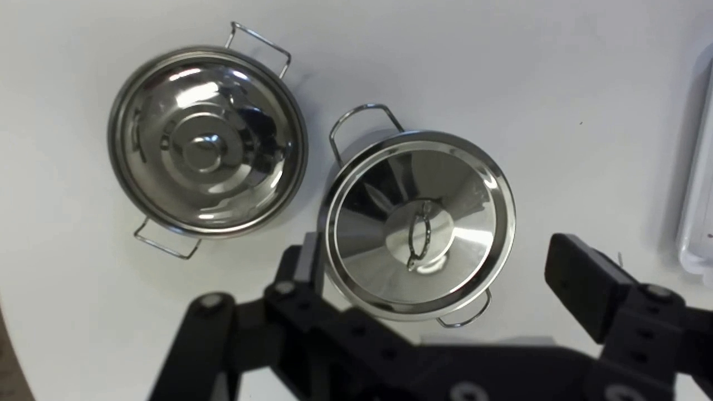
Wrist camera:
Hey, how wide's the lid at (209, 134)?
10.2cm
How far is the lid at (209, 134) from me, looking through this camera?
20.8cm
